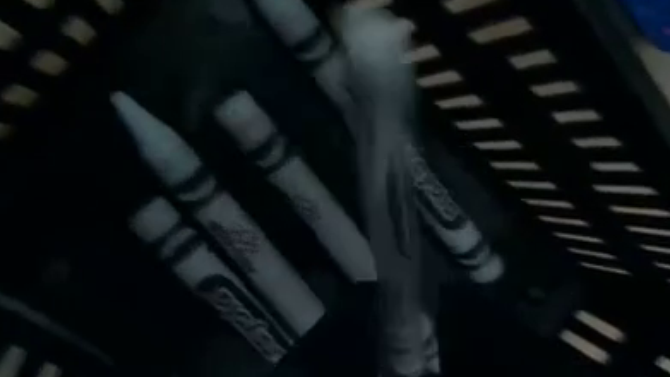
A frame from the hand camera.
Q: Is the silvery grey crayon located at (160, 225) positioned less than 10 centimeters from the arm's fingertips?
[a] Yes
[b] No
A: [a]
